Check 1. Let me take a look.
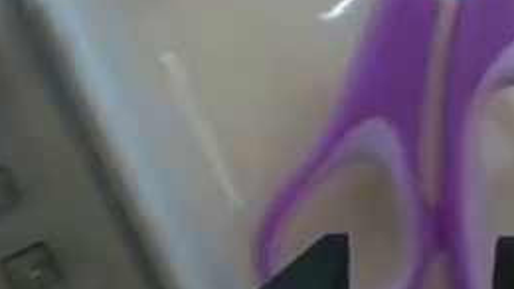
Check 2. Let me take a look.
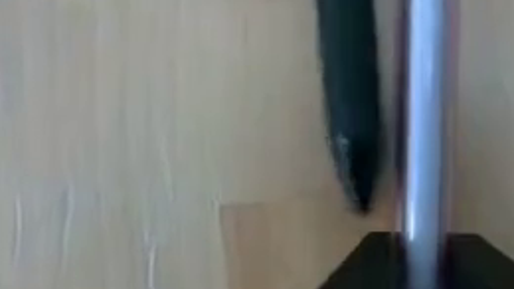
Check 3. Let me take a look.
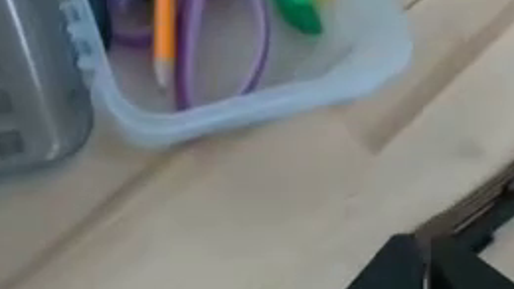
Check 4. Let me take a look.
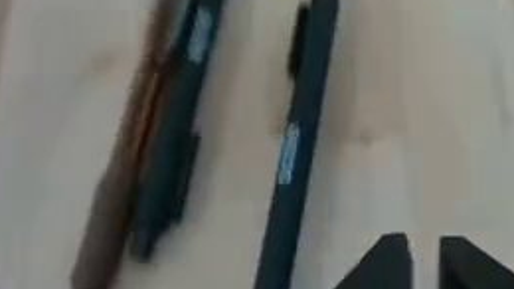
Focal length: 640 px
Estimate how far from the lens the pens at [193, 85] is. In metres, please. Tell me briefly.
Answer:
About 0.214 m.
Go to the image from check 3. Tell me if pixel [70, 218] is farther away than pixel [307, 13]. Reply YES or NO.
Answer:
NO.
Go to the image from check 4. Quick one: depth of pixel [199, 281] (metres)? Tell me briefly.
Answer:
I'd estimate 0.191 m.
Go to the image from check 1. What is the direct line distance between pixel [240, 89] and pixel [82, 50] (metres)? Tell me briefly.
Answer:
Close to 0.032 m.
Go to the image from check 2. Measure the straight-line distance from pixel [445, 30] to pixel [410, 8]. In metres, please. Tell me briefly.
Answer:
0.006 m or so.
